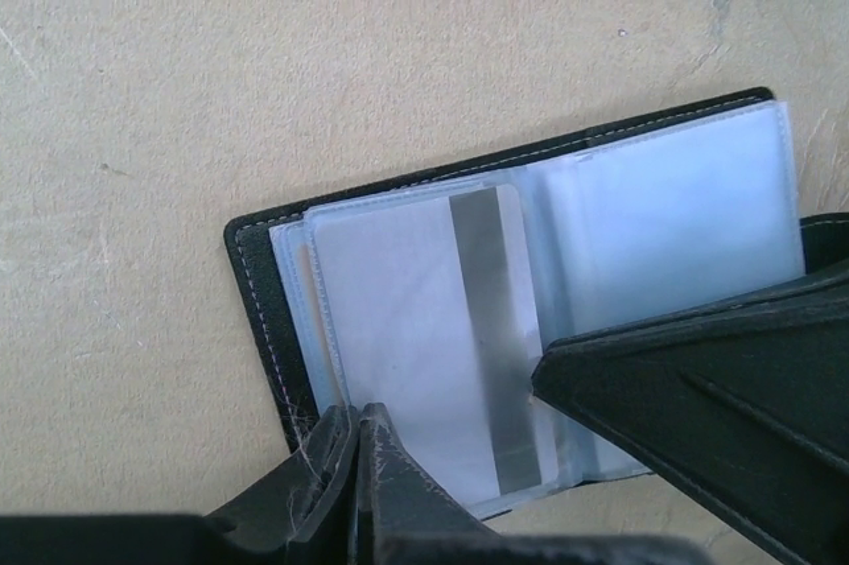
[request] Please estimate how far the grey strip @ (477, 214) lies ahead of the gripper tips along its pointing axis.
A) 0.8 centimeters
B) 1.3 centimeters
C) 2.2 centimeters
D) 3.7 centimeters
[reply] D
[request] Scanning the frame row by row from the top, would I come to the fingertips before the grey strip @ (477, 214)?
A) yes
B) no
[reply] B
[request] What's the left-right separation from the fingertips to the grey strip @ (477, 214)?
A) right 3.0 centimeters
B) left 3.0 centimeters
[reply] A
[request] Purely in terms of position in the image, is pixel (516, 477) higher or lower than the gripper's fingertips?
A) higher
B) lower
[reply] B
